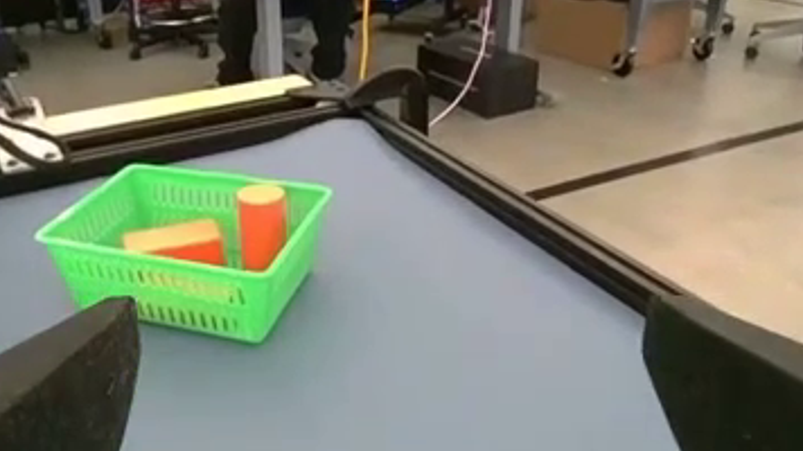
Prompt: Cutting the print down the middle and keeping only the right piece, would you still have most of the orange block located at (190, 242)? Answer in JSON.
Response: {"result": "no"}

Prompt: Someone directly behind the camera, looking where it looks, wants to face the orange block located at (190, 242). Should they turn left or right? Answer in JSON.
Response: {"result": "left"}

